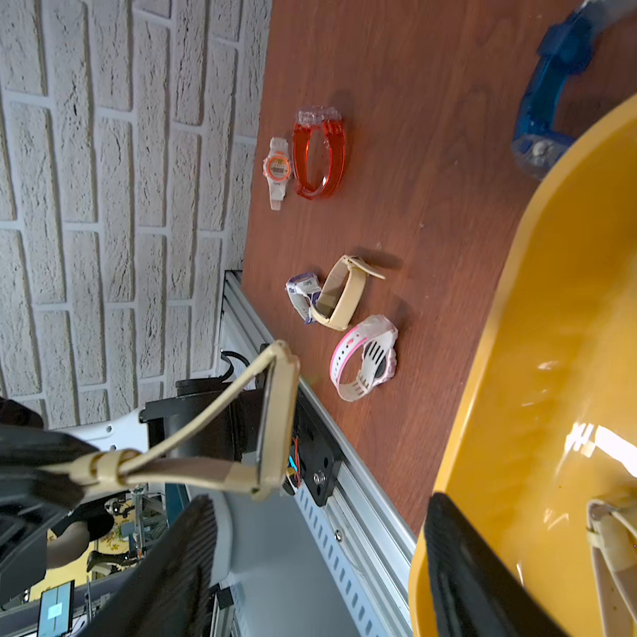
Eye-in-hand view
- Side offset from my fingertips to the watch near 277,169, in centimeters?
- From here, 5.3cm left.
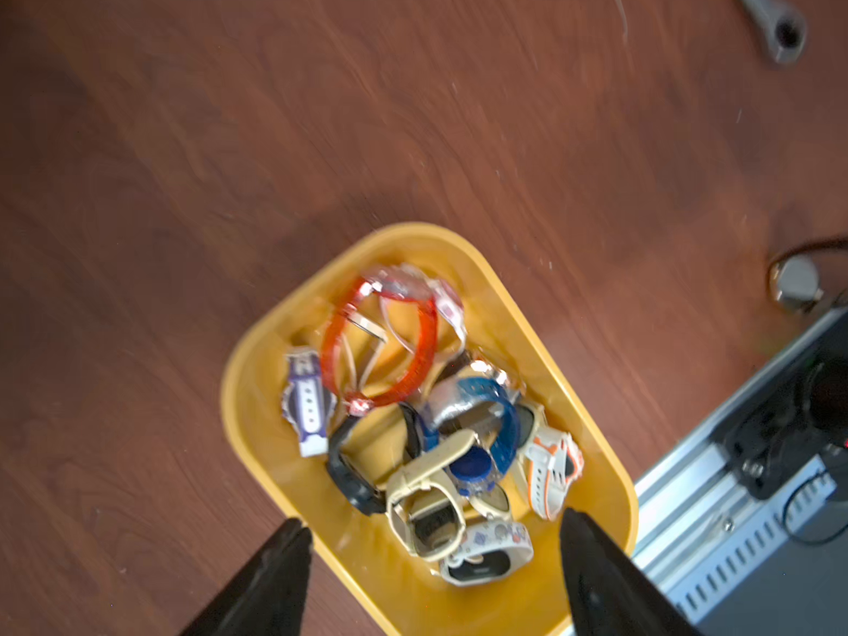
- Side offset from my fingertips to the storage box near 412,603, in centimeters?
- From here, 1.8cm left.
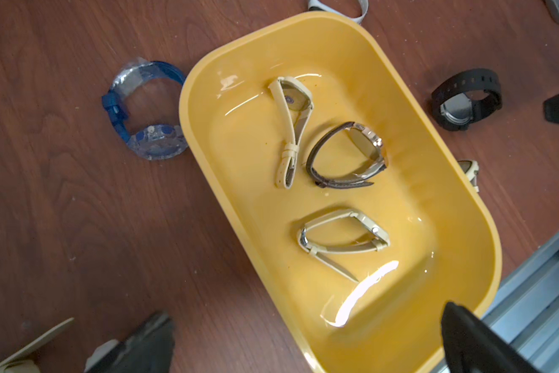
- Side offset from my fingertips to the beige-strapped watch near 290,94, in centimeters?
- From here, 2.0cm left.
